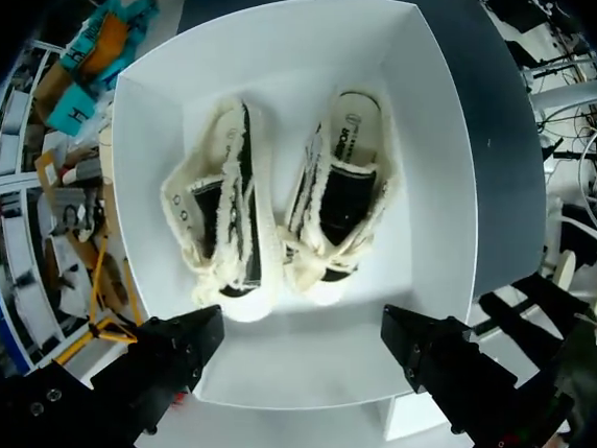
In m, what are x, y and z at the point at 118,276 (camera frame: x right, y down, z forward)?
(-1.353, 0.371, 1.210)

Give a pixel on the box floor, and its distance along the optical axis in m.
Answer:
(384, 269), 0.281 m

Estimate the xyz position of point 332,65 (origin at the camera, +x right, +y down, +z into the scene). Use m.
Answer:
(0.043, -0.210, 0.234)

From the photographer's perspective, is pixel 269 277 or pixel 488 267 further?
pixel 488 267

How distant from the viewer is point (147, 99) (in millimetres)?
183

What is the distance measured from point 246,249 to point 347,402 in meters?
0.19

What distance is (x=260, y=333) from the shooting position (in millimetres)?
301

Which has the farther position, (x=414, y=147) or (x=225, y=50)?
(x=414, y=147)

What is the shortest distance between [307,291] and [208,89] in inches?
11.45

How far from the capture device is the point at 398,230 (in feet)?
0.89

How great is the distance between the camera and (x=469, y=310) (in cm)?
13.9

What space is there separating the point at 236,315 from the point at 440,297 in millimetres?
232

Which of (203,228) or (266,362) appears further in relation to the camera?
(266,362)

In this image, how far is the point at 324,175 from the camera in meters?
0.17

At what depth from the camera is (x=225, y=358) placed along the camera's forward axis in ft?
0.82

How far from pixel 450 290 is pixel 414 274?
9.4cm

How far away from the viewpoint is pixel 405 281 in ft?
0.92

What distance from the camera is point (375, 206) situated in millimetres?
180
